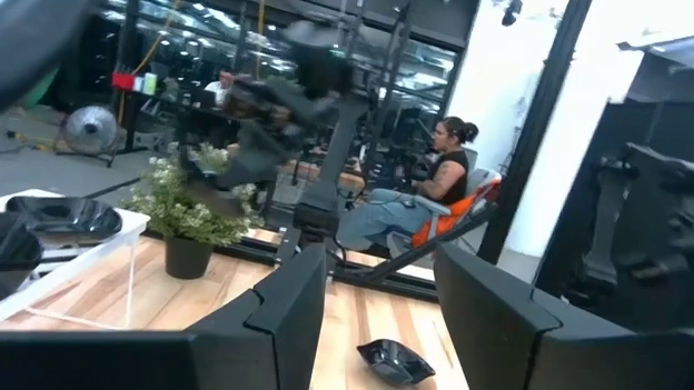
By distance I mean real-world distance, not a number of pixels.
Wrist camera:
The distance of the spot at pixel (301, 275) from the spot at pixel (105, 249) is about 35 cm.
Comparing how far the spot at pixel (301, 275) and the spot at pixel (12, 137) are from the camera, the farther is the spot at pixel (12, 137).
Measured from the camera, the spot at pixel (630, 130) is 219 cm away.
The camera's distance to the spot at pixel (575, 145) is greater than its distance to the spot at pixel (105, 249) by 300 cm.
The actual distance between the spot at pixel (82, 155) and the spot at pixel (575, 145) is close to 487 cm.
